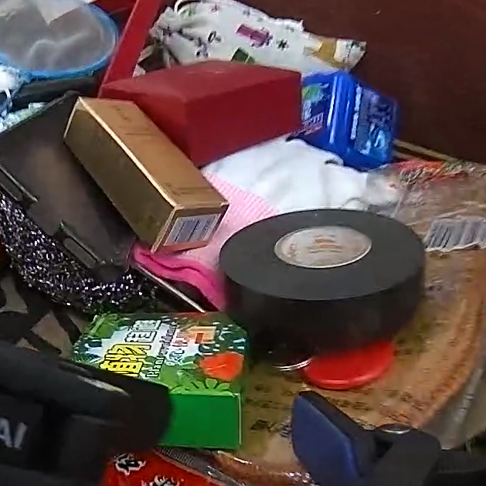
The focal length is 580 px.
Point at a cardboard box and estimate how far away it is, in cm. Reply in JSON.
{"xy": [173, 209], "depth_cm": 20.9}
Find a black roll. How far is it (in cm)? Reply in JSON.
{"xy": [331, 279], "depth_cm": 18.6}
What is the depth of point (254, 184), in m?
0.258
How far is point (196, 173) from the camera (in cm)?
23.5
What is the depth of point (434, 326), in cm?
18.5
